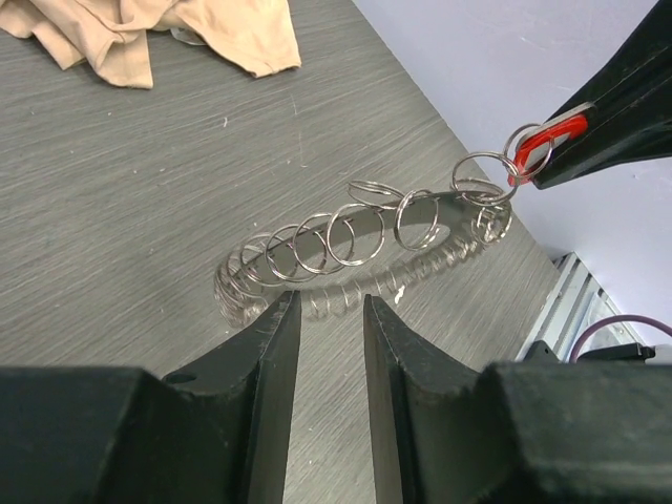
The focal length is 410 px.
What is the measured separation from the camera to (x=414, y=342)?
9.6 centimetres

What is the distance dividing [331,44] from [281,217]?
28.9 centimetres

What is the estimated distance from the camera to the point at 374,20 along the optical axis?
642 mm

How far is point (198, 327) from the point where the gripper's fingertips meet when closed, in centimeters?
19.9

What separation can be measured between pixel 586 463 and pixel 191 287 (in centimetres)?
32.3

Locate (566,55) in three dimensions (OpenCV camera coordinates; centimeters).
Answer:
(29.8, -25.7, 52.6)

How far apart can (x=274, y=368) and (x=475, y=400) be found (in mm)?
54

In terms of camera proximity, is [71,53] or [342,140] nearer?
[71,53]

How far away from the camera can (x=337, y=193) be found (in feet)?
1.457

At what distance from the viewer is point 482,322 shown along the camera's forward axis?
18.89 inches

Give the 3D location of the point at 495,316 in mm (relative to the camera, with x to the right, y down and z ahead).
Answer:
(192, 76, 496)

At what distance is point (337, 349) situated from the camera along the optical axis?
0.369m

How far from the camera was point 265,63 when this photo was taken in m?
0.452

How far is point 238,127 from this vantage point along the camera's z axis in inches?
16.19

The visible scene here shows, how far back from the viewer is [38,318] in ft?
0.873

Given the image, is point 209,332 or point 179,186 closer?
point 209,332

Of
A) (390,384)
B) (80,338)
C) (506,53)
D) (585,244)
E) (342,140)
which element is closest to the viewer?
(390,384)

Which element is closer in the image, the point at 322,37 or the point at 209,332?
the point at 209,332

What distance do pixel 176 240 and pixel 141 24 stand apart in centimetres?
19.4

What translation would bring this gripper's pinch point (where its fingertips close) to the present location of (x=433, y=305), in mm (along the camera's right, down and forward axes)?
(108, 39, 300)

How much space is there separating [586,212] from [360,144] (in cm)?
36.9

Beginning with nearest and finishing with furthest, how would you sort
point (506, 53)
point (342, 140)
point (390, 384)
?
point (390, 384), point (342, 140), point (506, 53)

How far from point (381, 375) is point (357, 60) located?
551 millimetres

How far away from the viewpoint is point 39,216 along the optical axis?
289mm

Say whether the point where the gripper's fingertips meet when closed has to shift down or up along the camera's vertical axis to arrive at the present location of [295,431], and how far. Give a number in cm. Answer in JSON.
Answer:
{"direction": "down", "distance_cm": 12.2}

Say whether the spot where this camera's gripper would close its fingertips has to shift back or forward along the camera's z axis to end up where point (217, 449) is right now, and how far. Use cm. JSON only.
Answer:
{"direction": "back", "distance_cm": 9.3}

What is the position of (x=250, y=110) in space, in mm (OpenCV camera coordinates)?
(-90, -149, 428)
